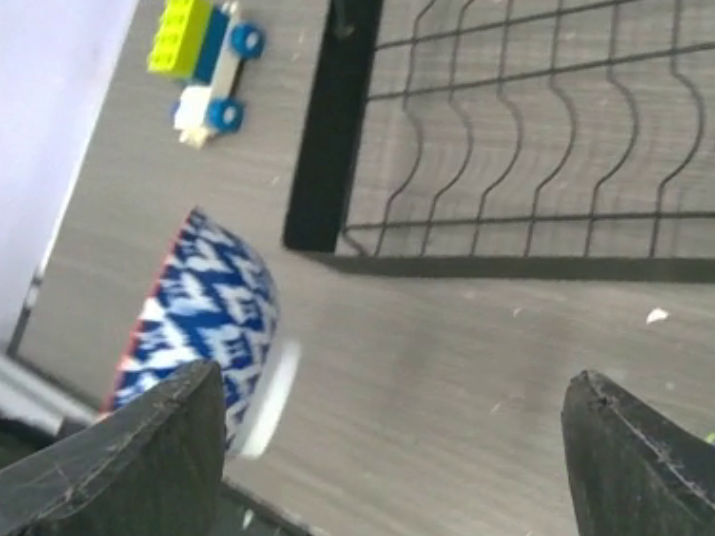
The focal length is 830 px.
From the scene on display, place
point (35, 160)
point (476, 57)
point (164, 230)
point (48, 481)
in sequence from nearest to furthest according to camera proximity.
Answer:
point (48, 481)
point (476, 57)
point (164, 230)
point (35, 160)

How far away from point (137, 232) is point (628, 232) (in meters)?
0.44

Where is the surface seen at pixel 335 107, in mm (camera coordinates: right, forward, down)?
(-13, 534, -103)

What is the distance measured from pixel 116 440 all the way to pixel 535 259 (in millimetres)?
354

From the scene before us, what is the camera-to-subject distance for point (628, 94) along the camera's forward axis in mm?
456

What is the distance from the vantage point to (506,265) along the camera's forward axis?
18.06 inches

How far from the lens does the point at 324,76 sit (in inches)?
20.67

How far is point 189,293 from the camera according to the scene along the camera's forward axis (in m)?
0.28

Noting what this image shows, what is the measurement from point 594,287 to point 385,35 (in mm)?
246

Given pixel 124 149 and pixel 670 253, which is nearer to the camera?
pixel 670 253

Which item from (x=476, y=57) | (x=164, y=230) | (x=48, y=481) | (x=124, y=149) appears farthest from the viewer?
(x=124, y=149)

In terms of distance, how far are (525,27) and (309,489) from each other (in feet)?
1.07

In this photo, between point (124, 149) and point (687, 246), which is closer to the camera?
point (687, 246)

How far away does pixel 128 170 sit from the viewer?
2.472ft

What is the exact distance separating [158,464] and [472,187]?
42.0 centimetres

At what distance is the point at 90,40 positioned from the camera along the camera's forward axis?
86.9 centimetres

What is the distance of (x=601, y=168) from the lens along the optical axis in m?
0.46

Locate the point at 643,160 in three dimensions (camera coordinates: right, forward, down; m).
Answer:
(0.157, 0.441, -0.059)

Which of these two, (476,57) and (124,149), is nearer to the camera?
(476,57)

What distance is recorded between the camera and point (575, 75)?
480 mm

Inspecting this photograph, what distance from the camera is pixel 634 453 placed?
10.0 centimetres

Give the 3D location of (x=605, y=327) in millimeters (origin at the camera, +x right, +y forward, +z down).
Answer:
(134, 436, 32)

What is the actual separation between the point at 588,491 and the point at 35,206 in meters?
0.84
